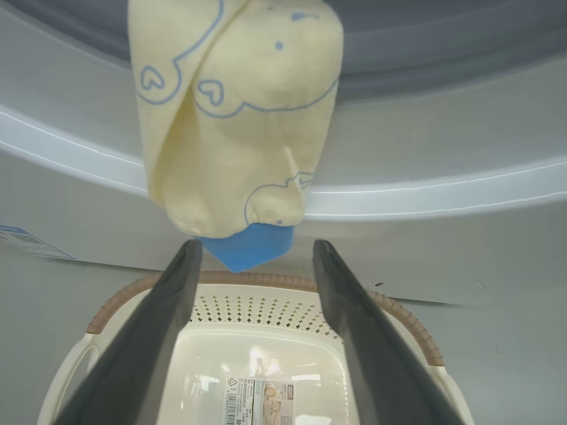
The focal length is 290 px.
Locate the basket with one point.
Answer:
(146, 286)

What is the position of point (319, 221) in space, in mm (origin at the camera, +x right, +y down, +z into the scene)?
(25, 6, 203)

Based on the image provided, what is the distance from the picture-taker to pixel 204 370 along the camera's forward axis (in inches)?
12.20

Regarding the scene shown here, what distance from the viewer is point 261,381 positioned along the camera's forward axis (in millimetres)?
316

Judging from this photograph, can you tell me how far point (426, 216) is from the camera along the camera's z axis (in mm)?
186

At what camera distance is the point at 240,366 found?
1.048 ft

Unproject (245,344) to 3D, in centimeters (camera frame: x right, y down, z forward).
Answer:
(-4.3, 15.1, 33.3)

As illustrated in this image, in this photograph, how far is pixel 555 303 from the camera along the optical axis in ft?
1.555

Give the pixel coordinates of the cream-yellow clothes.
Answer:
(235, 129)

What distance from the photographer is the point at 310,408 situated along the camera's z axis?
1.024 feet

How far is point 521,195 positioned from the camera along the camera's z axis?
16.3 cm

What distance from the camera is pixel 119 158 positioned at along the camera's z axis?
0.605 feet
